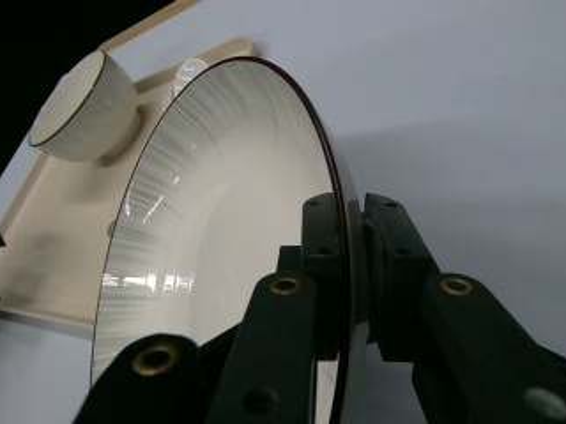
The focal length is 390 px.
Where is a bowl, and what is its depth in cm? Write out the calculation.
Position in the image: (85, 124)
Opposite edges: (63, 158), (123, 69)
Span in pixels = √((123 − 63)² + (158 − 69)²) = 107 px
True span ≈ 10.2 cm
Distance = focal length × true span ÷ span in pixels = 390 × 10.2 ÷ 107 = 37.2 cm
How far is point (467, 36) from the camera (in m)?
0.216
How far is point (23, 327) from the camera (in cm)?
34.6
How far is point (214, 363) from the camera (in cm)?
6.5
